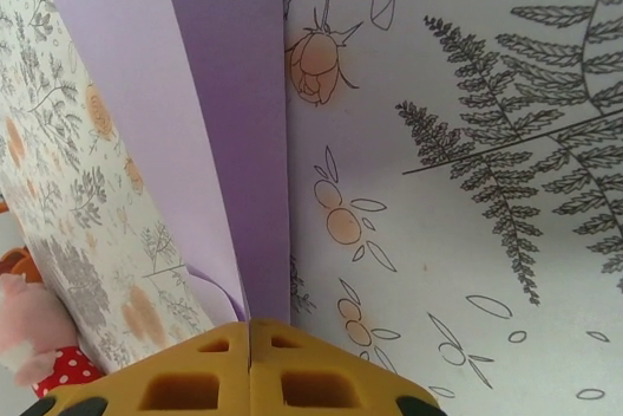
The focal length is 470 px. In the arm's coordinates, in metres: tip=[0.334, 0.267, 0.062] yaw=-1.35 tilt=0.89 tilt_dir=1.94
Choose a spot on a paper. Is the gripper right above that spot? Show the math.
Paper: pixel (216, 99)
Spot straight below the gripper: (393, 245)
Offset right in the picture ≈ -0.047 m
Offset up in the picture ≈ 0.030 m
Picture right, in the arm's axes = (cos(yaw), sin(yaw)) = (cos(-1.35), sin(-1.35)) = (0.219, -0.976)
Picture up, in the arm's axes = (-sin(yaw), cos(yaw)) = (0.976, 0.219)
Move = offset right × picture right + offset up × picture up = -0.047 × (0.219, -0.976) + 0.030 × (0.976, 0.219) = (0.019, 0.052) m
Goal = tip + move = (0.334, 0.267) + (0.019, 0.052) = (0.353, 0.319) m
Distance to move = √(0.019² + 0.052²) = 0.055 m
Lined up (within 0.02 m)? 0.055 ≥ 0.02, so no
